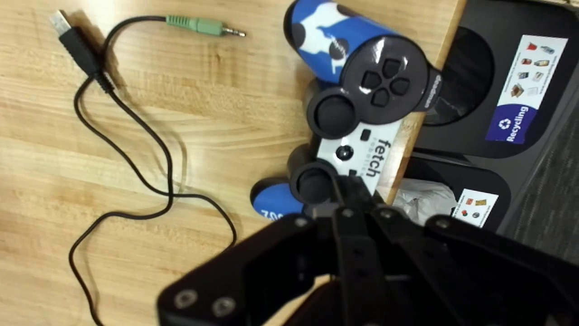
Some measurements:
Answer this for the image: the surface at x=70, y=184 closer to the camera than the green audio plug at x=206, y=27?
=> Nope.
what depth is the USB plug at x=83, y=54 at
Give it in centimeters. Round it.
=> 22
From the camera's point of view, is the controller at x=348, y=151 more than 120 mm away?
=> Yep.
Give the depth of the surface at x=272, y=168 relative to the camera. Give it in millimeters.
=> 256
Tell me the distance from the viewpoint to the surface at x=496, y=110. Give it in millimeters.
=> 670
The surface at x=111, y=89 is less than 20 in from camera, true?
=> Yep.
